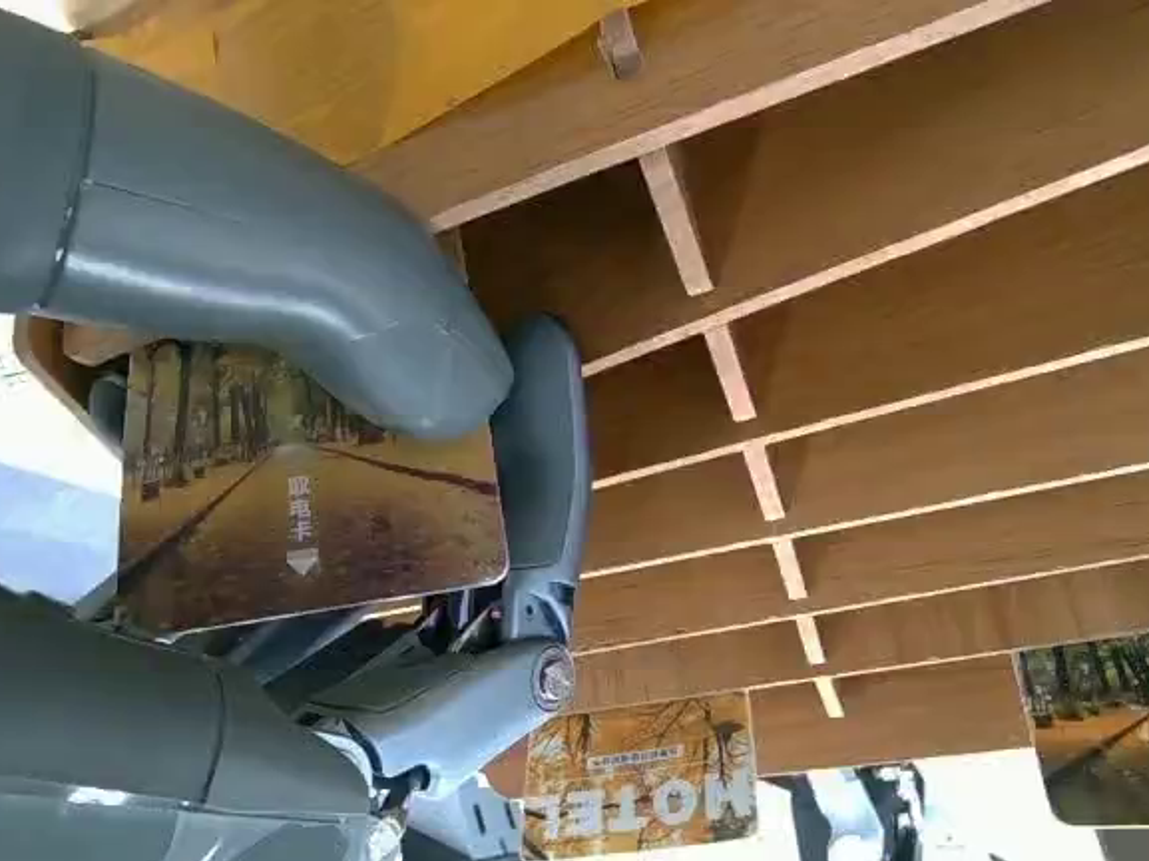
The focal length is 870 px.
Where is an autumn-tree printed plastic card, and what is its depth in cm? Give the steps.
Pixel: (644, 772)
Opposite edges: (525, 791), (754, 764)
Span in the image = √((754 - 525)² + (791 - 764)²) = 231 px
True span ≈ 5.5 cm
Distance from the camera = focal length × true span / span in the image = 870 × 5.5 / 231 = 20.7 cm
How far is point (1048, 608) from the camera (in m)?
0.181
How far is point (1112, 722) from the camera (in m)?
0.167
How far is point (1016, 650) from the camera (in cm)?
18.1
